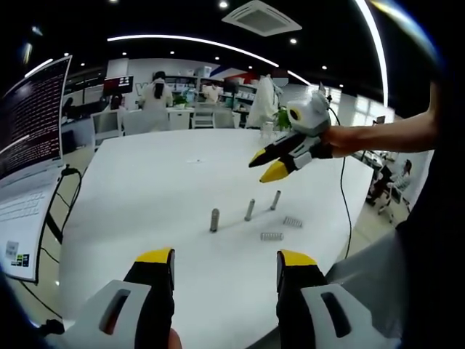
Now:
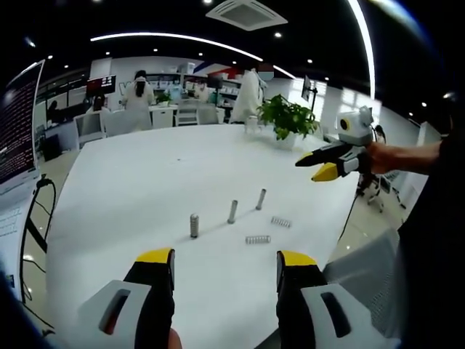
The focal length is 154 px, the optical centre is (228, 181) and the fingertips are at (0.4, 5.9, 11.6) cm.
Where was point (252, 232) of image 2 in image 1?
[267, 229]
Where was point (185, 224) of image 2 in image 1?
[204, 219]
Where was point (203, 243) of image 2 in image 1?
[222, 237]
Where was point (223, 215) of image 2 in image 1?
[240, 213]
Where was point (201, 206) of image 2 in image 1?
[219, 204]
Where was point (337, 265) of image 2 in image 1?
[341, 266]
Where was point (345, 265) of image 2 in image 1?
[349, 264]
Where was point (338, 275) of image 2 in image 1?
[341, 276]
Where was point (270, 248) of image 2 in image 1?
[281, 246]
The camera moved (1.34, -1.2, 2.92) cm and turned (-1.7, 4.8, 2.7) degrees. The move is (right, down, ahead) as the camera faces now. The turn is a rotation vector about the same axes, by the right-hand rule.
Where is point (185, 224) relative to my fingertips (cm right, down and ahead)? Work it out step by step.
In image 1: (204, 219)
Lens distortion: small
With the camera's turn undone = (204, 219) rotated by (1.7, -4.8, -2.7) degrees = (193, 216)
Shift in x = 193 - 185 = 8 px, too small to triangulate
Depth ≈ 31.4 cm
Right of the camera ≈ -9.2 cm
Down from the camera ≈ 9.1 cm
From the fingertips = (right, down, depth) - fingertips = (-9.2, 9.1, 31.4) - (0.4, 5.9, 11.6) = (-9.6, 3.2, 19.8) cm
Between the fingers? no
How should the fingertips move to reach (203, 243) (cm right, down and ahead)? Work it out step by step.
In image 1: (222, 237)
Lens distortion: too large to triangulate
Depth ≈ 27.9 cm
Right of the camera ≈ -4.8 cm
Down from the camera ≈ 12.0 cm
From the fingertips = (right, down, depth) - fingertips = (-4.8, 12.0, 27.9) - (0.4, 5.9, 11.6) = (-5.2, 6.1, 16.3) cm
Between the fingers? no
